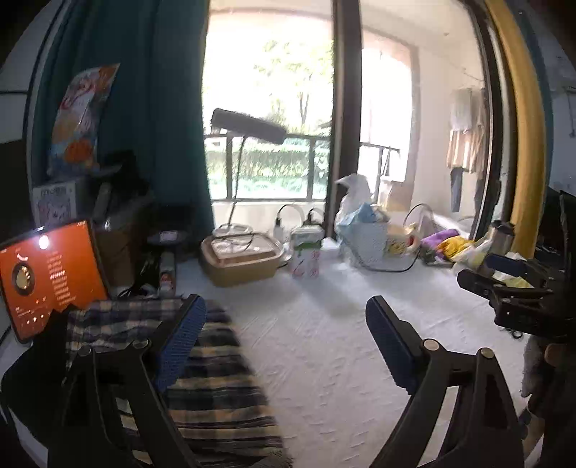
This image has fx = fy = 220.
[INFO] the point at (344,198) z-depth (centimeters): 57.3
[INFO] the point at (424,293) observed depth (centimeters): 41.5
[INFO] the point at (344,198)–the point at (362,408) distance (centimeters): 49.4
